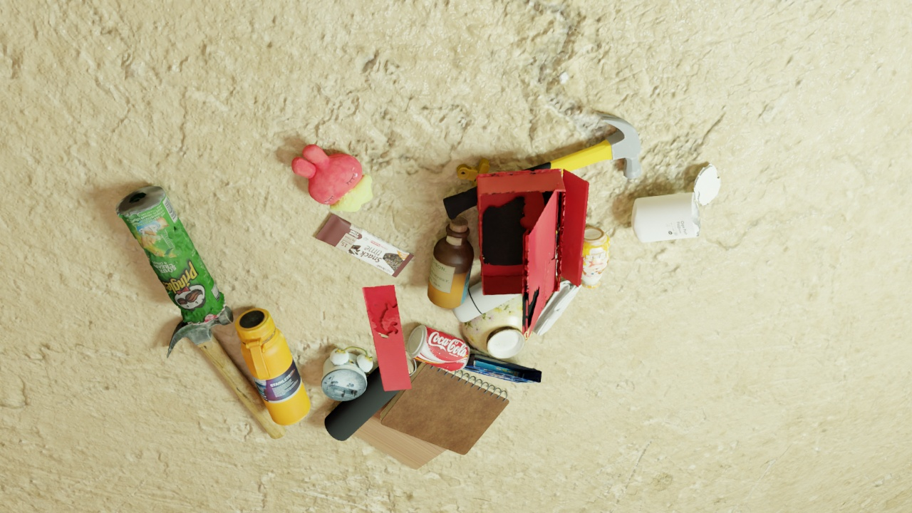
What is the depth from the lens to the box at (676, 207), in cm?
109.6
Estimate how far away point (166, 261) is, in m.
0.954
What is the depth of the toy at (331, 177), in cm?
97.2
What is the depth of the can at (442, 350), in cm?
120.0
